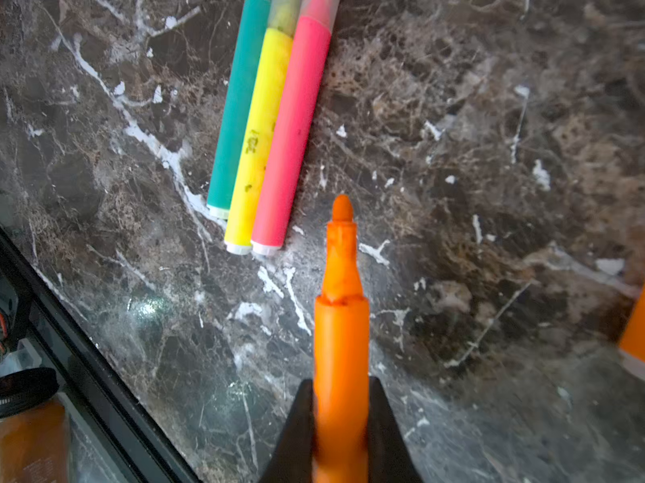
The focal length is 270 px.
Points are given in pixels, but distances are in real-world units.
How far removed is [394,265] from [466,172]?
45 millimetres

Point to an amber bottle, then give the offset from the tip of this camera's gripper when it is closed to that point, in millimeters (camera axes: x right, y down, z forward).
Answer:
(17, 426), offset (-233, 79, 123)

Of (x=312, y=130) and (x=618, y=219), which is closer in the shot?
(x=618, y=219)

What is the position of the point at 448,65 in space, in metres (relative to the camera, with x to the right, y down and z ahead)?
(0.049, -0.064, 0.102)

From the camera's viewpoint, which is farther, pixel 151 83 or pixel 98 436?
pixel 98 436

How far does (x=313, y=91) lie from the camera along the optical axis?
12.0 centimetres

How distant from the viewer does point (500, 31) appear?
0.307 feet

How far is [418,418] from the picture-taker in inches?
4.62

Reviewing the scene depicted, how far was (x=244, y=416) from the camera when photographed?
164mm

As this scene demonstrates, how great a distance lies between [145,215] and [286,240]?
0.367 ft

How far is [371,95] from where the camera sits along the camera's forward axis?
0.116 meters

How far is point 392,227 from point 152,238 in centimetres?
16.1

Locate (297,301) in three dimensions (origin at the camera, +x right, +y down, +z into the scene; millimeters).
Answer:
(-12, 29, 141)

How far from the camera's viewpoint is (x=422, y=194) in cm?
11.0

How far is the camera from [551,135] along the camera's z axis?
0.089 m

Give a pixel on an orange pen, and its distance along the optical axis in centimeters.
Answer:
[340, 309], 7.4 centimeters

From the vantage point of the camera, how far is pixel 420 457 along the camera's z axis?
118 millimetres

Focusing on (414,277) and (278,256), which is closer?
(414,277)
